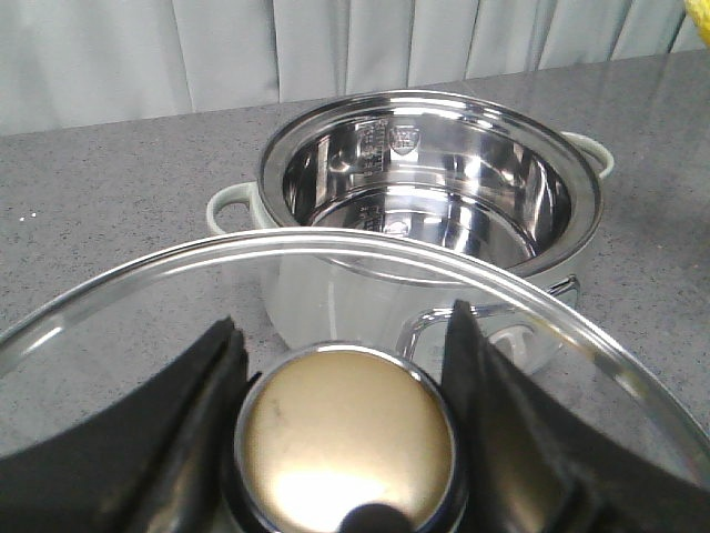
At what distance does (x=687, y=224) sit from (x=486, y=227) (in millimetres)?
249

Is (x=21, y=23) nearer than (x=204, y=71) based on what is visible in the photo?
Yes

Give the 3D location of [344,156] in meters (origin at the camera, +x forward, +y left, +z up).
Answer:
(0.458, 0.010, 0.072)

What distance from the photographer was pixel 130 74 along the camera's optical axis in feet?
2.18

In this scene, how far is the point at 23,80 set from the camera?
631 mm

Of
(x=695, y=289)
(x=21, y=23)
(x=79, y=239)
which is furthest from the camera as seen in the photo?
(x=21, y=23)

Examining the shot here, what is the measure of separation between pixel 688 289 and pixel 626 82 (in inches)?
17.94

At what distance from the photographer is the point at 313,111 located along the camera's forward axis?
427 millimetres

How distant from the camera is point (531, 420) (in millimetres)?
82

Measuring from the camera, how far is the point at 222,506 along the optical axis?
0.315ft

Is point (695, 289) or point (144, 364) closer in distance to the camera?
point (144, 364)

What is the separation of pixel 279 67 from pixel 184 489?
0.69 metres

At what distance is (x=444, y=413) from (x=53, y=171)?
626 millimetres

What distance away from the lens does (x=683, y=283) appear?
0.49 metres

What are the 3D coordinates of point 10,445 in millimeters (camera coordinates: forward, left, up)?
(351, 221, -131)

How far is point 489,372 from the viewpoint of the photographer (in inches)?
3.86

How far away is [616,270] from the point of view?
501mm

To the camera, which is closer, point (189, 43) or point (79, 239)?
point (79, 239)

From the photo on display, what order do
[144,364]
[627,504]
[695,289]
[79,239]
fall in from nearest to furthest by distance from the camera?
[627,504] → [144,364] → [695,289] → [79,239]

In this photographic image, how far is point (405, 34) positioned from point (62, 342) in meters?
0.69

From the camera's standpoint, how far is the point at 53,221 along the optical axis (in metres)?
0.54

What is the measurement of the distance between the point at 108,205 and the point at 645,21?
2.718 ft

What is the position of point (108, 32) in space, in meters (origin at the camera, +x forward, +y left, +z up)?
(0.627, 0.283, 0.239)
